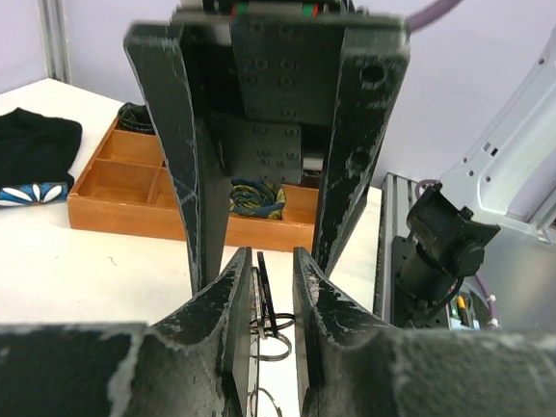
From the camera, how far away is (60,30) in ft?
2.432

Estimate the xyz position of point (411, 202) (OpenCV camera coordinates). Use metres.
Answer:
(0.244, -0.011, 0.683)

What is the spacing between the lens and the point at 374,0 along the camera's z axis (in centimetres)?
59.2

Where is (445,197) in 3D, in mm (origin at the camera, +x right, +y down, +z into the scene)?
(182, -12, 406)

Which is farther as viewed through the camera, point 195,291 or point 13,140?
point 13,140

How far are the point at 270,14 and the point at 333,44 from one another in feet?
0.078

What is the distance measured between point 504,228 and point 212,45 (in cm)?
70.6

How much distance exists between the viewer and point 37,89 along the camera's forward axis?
0.706 meters

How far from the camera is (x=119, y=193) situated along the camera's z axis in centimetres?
51.4

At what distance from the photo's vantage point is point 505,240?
2.131ft

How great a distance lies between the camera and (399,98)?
66.3cm

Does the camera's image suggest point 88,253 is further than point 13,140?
No

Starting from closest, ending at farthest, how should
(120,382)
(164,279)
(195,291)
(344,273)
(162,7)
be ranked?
(120,382) < (195,291) < (164,279) < (344,273) < (162,7)

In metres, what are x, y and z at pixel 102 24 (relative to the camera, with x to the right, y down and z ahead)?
(-0.342, -0.359, 0.724)

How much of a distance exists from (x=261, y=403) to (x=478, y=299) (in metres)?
0.341

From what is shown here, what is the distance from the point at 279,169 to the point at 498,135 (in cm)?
27.8

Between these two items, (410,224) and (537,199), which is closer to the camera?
(410,224)

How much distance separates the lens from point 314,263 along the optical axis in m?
0.121

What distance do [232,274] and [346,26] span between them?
0.087 m

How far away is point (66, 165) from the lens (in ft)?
1.707

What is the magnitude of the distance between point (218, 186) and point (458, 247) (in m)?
0.319

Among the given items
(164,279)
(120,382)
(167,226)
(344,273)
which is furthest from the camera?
(344,273)

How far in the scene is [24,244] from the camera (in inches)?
16.50
